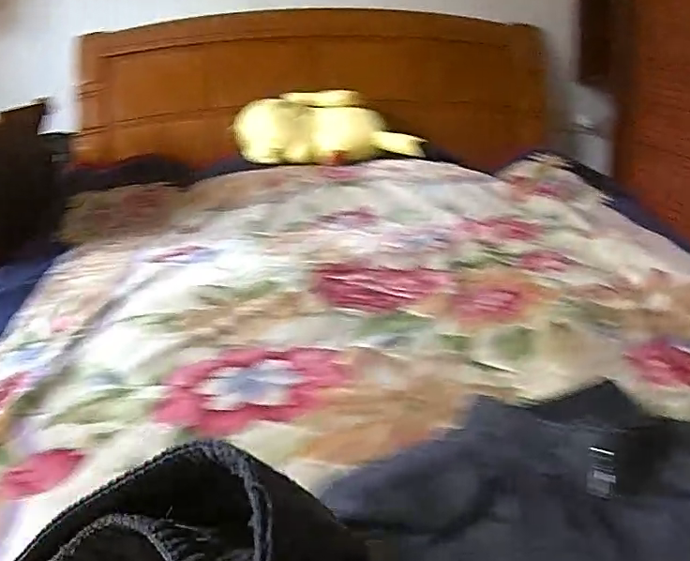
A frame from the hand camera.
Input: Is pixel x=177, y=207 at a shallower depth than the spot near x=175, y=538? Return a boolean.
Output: false
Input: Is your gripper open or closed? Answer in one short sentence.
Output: I can't tell, because no gripper fingers are clearly visible in the photo.
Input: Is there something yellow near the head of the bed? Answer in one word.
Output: Yes
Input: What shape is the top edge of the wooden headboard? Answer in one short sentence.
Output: Its top edge is a gentle, wide arch.
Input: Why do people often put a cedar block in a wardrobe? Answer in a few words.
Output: To keep moths away
